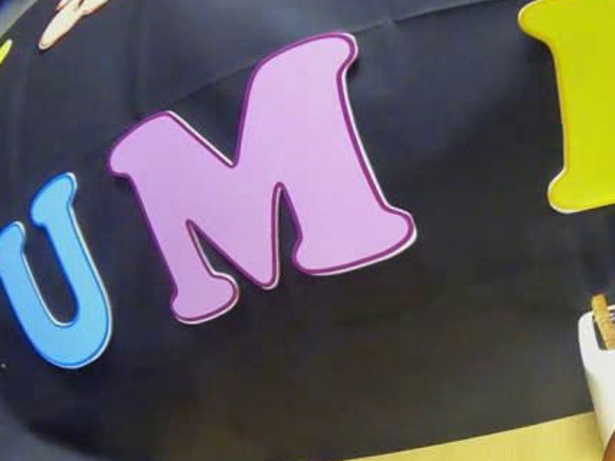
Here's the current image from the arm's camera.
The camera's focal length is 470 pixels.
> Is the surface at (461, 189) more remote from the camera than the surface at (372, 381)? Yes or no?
no
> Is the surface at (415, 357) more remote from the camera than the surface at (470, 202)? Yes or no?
yes
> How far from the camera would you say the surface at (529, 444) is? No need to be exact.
0.50 m
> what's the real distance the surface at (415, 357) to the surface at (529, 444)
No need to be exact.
0.21 m
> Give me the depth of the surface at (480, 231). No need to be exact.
0.50 m
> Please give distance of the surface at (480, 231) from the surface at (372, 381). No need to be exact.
0.28 m
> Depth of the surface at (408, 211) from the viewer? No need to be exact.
0.52 m
